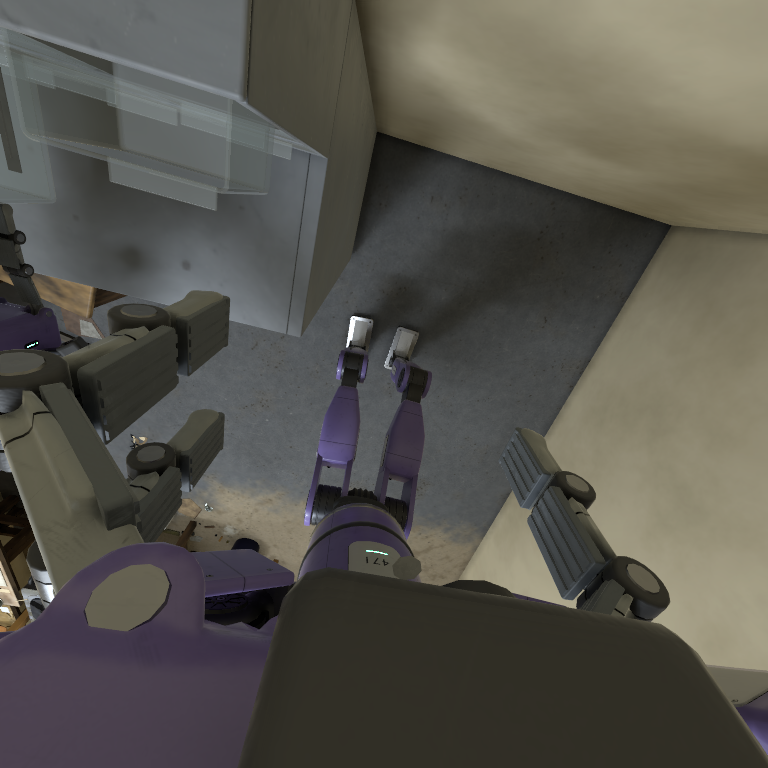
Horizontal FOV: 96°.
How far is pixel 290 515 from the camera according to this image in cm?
206.9

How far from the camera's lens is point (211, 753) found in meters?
0.03

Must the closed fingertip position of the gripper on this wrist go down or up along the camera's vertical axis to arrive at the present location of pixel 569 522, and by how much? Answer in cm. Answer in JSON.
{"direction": "down", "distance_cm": 3.2}

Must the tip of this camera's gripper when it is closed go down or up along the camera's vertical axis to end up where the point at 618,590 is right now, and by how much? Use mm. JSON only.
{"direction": "down", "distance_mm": 42}

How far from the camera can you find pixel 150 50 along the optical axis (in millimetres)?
176

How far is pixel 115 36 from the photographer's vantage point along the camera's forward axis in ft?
0.57

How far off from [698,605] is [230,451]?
75.74 inches

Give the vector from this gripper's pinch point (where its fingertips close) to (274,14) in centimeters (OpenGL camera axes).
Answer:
(-5.9, 22.8, -4.6)

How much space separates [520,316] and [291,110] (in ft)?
4.50

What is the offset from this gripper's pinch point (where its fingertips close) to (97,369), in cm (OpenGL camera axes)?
(-5.6, 1.6, 8.1)

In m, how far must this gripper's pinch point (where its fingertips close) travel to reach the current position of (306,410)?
1.61

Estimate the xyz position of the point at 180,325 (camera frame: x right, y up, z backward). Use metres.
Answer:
(-0.062, 0.018, -0.104)

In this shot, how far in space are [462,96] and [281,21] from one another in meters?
0.53

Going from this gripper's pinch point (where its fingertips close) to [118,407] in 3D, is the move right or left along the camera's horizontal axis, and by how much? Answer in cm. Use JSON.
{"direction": "left", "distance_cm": 5.7}

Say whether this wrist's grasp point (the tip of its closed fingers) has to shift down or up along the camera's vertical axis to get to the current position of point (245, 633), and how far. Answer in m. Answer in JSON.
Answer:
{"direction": "down", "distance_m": 0.017}

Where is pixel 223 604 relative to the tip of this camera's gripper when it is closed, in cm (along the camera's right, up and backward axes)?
(-17.1, -22.9, -22.2)

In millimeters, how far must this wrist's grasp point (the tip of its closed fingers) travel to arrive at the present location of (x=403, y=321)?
1365

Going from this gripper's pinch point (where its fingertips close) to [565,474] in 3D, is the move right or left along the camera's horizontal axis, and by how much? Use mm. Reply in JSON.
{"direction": "right", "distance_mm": 74}

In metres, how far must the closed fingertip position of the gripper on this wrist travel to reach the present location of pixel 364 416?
1.58

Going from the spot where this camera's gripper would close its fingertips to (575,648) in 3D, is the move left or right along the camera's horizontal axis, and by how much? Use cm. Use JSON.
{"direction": "right", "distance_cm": 1.8}
